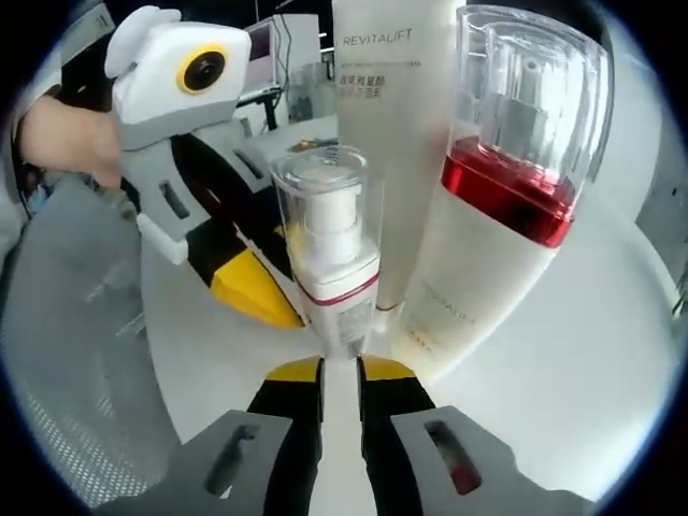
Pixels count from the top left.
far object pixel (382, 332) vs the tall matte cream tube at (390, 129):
pixel (382, 332)
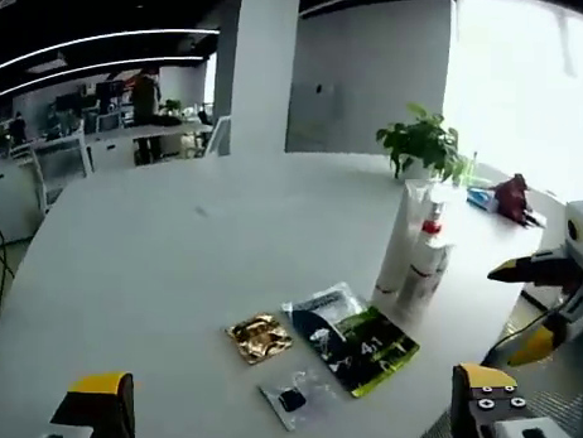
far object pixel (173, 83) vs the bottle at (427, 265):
pixel (173, 83)
